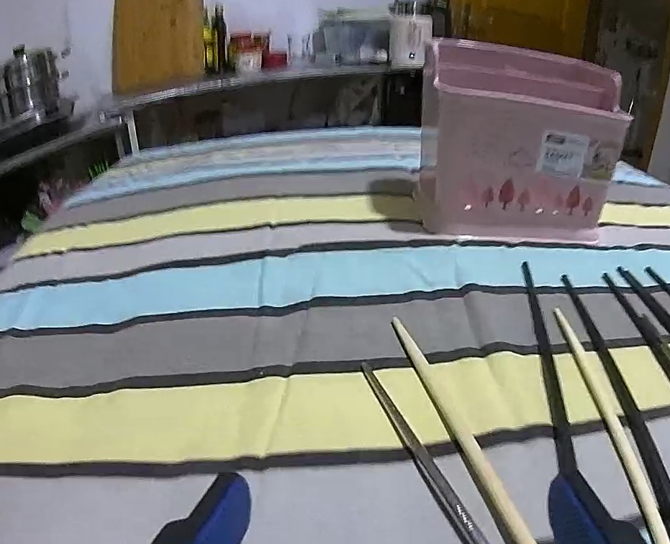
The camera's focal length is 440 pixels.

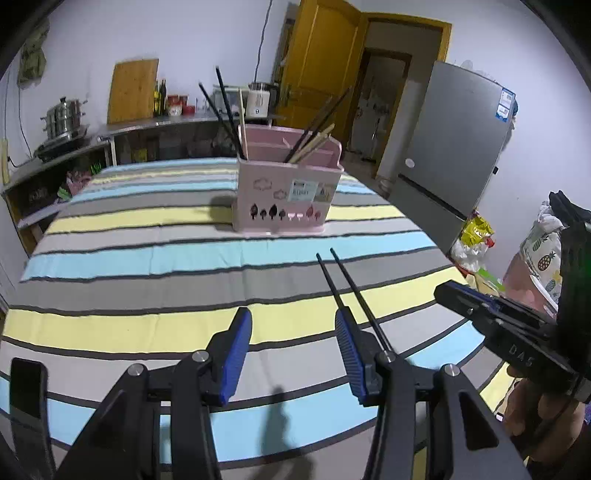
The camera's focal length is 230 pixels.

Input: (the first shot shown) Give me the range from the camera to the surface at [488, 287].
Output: 9.9 inches.
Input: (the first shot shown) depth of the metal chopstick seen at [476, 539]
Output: 5.0 inches.
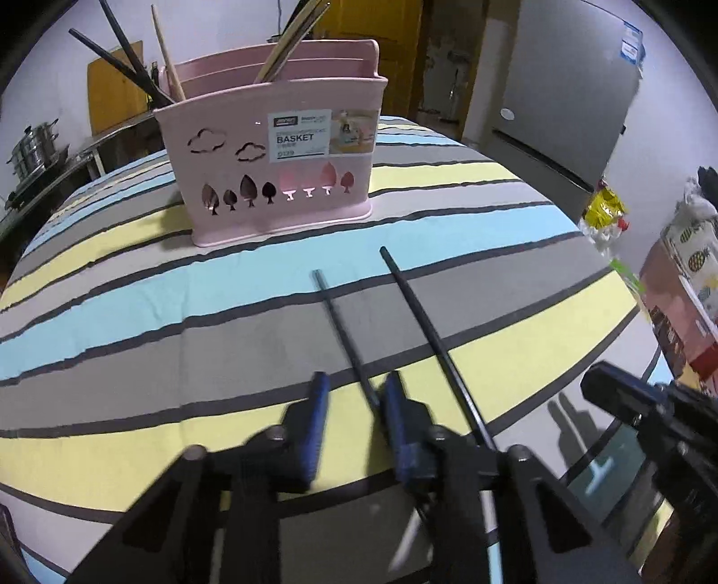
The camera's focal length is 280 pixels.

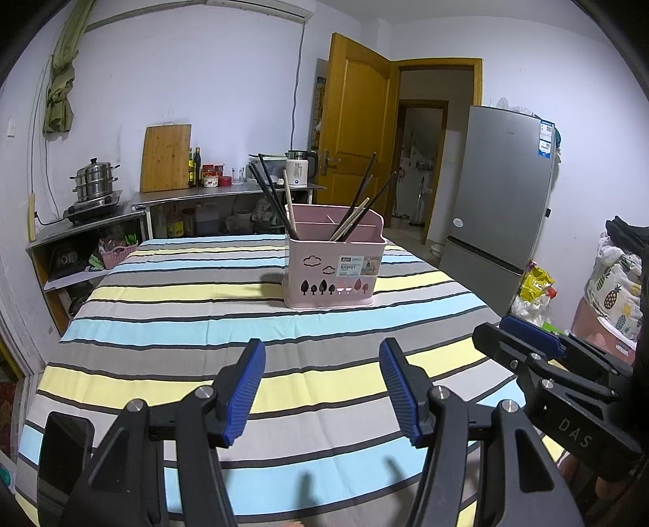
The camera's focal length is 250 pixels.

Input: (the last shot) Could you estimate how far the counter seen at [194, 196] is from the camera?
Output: 42.9 inches.
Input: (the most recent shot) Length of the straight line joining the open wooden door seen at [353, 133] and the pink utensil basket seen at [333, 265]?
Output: 67.3 inches.
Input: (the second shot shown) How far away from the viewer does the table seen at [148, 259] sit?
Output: 9.7 inches.
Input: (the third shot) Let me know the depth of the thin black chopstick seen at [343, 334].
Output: 5.6 inches.
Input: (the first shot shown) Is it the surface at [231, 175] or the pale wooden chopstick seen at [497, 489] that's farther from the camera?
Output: The surface at [231, 175].
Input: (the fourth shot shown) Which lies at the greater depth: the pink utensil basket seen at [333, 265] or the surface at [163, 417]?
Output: The pink utensil basket seen at [333, 265].
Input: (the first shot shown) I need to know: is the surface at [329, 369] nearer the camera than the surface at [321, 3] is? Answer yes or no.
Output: Yes.
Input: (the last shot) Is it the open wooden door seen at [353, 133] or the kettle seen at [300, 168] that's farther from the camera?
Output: The open wooden door.
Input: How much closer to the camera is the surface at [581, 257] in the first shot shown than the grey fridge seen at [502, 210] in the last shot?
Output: 26.3 inches.
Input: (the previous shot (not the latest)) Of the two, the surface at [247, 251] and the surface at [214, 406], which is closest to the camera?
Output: The surface at [214, 406].
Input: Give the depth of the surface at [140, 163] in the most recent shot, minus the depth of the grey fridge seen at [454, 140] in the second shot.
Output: 12.3 inches.
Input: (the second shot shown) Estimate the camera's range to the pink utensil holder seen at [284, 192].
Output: 11.8 inches.
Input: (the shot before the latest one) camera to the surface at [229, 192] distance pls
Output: 6.3 inches.
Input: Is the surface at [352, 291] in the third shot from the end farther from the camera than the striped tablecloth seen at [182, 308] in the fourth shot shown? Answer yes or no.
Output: No.
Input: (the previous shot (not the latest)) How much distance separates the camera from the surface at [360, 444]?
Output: 4.3 inches.
